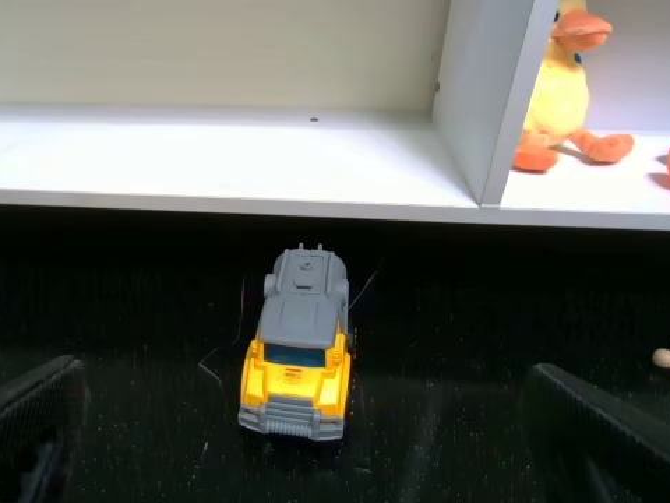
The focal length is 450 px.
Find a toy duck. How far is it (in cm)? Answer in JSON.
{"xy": [560, 95], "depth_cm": 32.1}
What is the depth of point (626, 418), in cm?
6.9
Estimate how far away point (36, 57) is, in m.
0.453
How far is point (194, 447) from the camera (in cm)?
25.3
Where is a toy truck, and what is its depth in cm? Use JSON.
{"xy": [296, 368], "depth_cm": 23.8}
